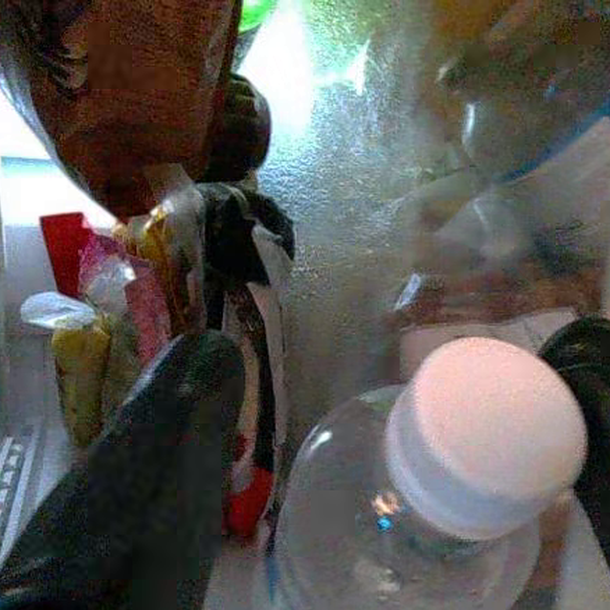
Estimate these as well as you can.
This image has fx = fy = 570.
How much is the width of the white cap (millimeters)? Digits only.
29
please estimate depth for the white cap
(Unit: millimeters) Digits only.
77
